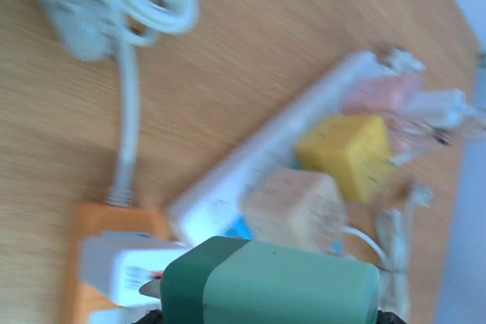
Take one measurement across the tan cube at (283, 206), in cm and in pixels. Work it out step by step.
Real span: about 8.4 cm
Opposite edges: (242, 199), (345, 217)
Span in pixels = sqrt((345 - 242)^2 + (217 - 199)^2) = 105 px
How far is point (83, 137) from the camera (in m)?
0.235
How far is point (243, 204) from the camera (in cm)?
29.1
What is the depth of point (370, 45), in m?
0.463
